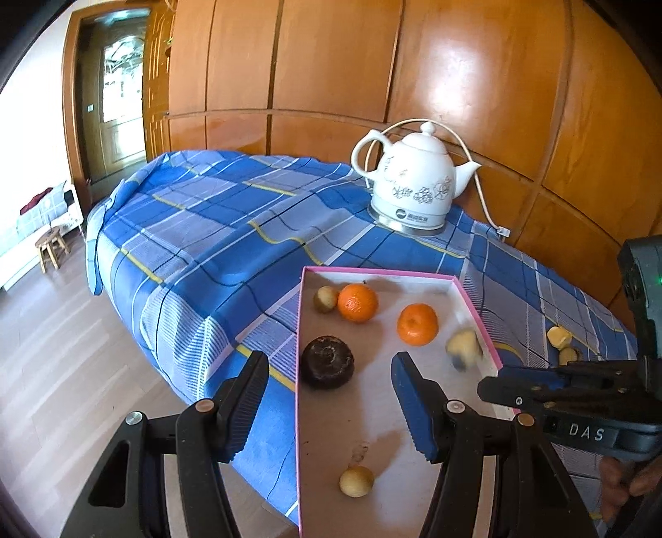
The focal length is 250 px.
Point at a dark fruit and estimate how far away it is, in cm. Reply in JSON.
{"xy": [327, 362], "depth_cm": 19.3}
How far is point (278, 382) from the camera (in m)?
0.201
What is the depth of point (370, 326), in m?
0.254
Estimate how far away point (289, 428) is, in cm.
17.4
